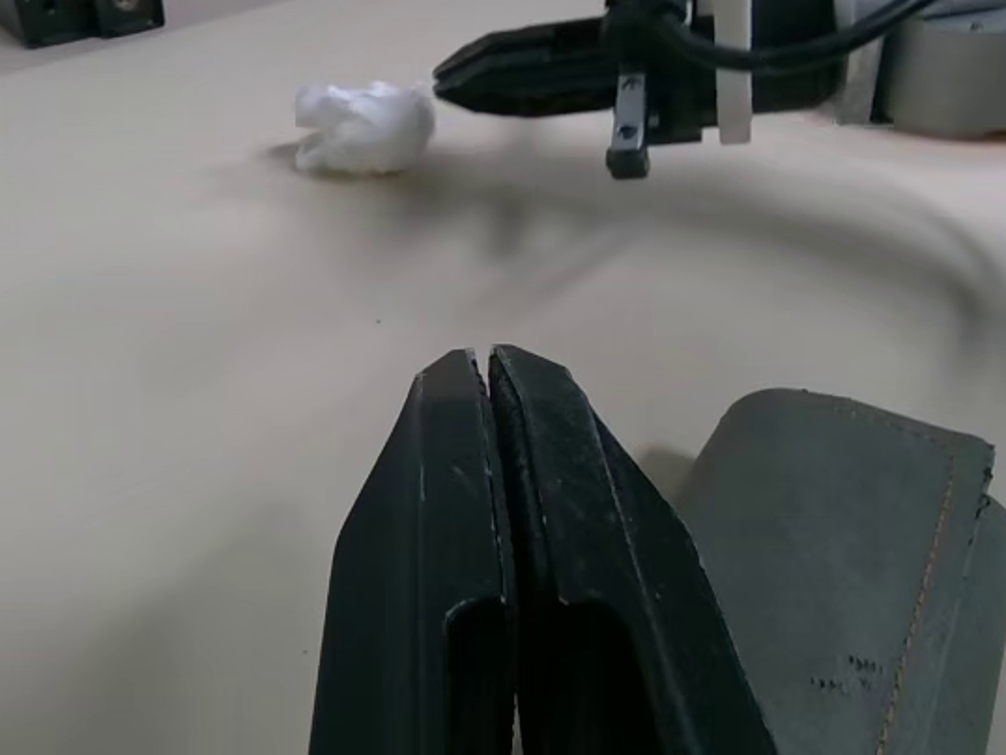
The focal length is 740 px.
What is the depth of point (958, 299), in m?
0.243
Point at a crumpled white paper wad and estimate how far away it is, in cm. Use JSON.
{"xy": [359, 128], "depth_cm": 29.2}
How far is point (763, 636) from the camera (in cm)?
12.4
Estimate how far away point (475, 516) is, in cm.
6.5
